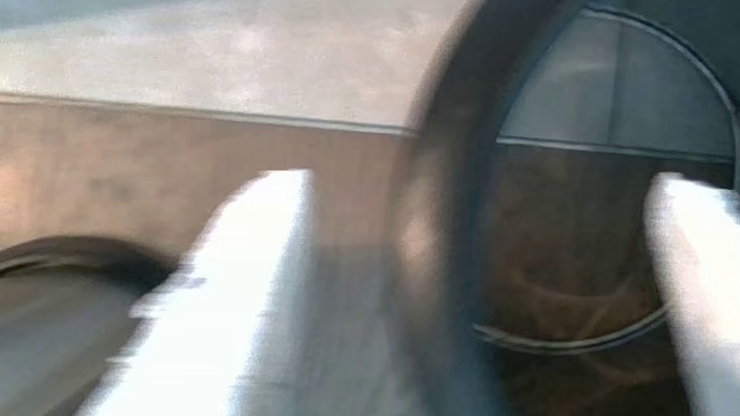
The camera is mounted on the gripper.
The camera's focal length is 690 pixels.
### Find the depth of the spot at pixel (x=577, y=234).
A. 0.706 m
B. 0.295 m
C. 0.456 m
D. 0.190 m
C

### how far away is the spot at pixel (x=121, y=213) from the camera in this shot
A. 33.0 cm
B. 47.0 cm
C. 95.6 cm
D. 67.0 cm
B

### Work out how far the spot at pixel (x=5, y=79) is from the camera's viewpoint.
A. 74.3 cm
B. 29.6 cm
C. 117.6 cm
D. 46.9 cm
D

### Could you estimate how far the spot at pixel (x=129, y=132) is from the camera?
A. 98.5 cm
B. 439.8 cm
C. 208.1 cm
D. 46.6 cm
D

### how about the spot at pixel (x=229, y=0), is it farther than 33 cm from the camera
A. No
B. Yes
B

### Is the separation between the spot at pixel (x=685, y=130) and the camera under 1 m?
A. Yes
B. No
A

